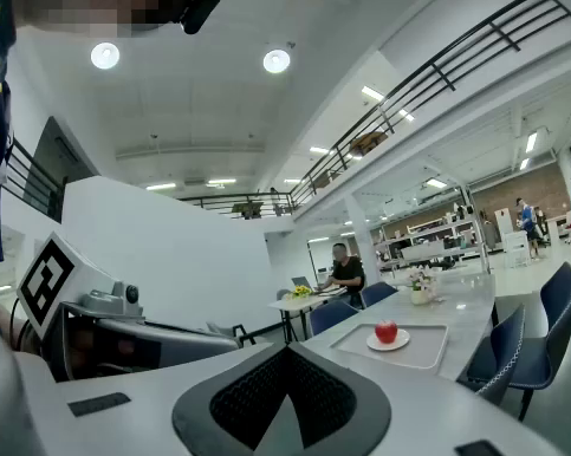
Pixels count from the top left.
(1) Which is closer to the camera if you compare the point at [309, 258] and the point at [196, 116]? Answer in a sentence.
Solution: The point at [196, 116] is in front.
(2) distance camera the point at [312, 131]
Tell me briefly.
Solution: About 5.31 metres.
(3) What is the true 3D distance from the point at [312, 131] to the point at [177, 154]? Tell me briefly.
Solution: Roughly 4.50 metres.
